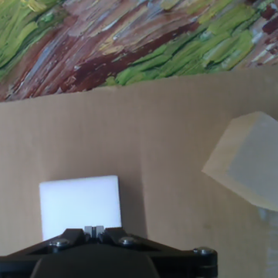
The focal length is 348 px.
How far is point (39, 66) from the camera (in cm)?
34.7
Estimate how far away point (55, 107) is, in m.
0.34
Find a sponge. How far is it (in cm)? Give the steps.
Pixel: (81, 205)
Opposite edges: (41, 211), (119, 205)
Size in pixels = √((119 − 41)² + (211 − 205)²) = 78 px
Physical size ≈ 6.8 cm
Depth = focal length × physical size / size in pixels = 348 × 6.8 / 78 = 30.3 cm
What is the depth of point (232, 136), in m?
0.31
